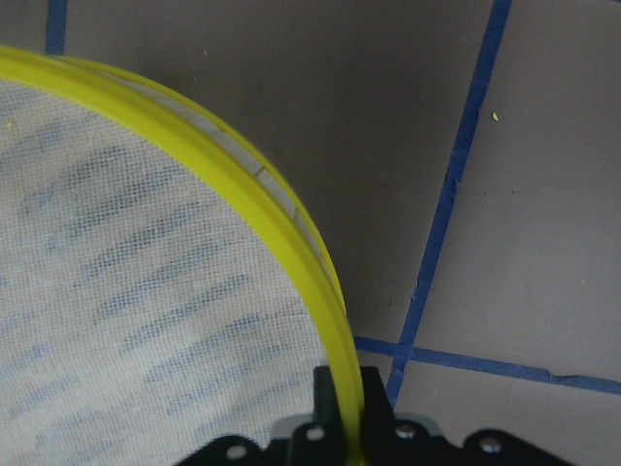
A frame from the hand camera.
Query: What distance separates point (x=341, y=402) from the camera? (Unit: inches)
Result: ~4.9 inches
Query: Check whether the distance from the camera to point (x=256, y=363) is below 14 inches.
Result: yes
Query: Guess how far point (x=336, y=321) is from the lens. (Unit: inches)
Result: ~4.8 inches
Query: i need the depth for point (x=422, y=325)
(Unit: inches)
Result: ~11.6 inches
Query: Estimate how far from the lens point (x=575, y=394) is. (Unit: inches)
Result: ~12.3 inches
